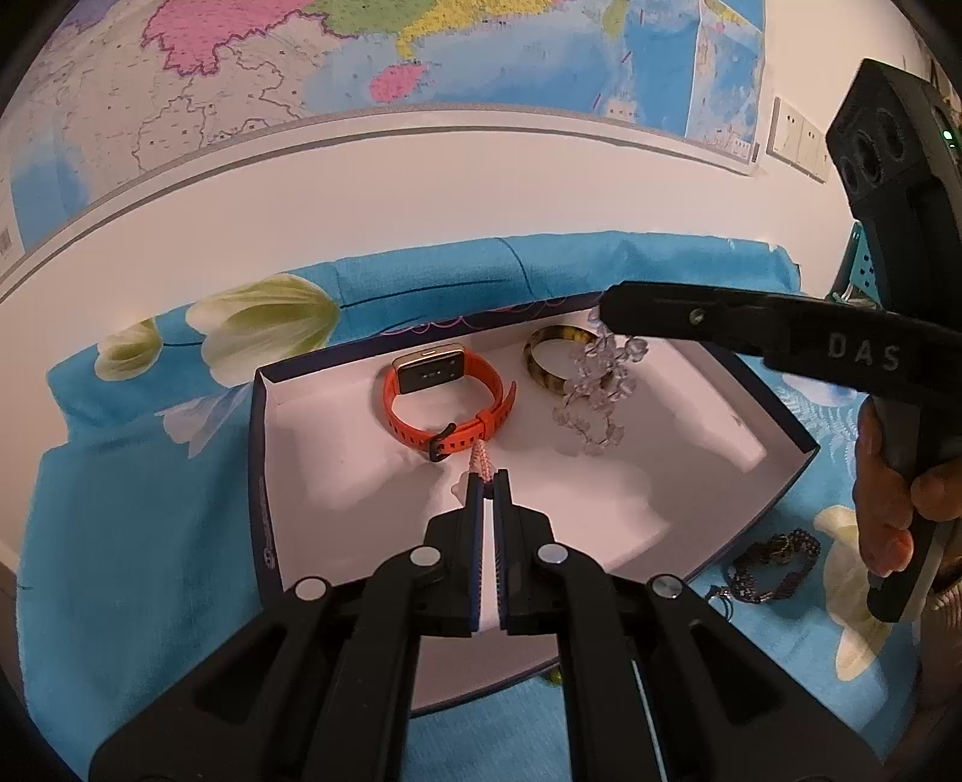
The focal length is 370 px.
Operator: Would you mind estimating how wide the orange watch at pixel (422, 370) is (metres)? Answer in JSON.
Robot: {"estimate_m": 0.067}
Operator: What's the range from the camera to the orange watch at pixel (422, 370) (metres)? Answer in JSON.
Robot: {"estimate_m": 0.208}
